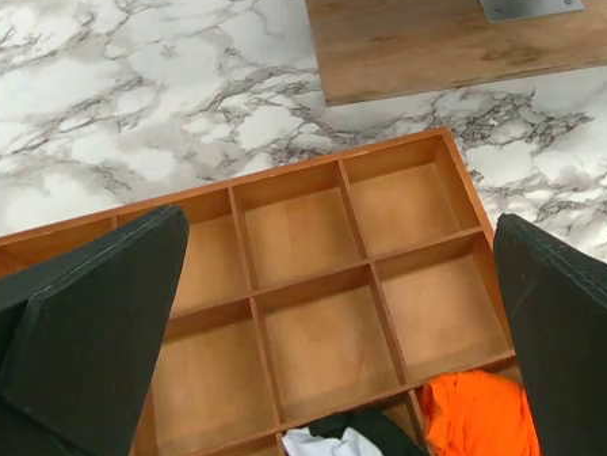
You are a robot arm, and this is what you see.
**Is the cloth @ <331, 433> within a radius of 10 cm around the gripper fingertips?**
Nope.

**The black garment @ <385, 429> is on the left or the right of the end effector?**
Right.

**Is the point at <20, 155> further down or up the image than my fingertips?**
Up.

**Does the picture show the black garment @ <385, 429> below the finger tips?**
Yep.

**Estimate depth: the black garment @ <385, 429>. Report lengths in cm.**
31.7 cm.

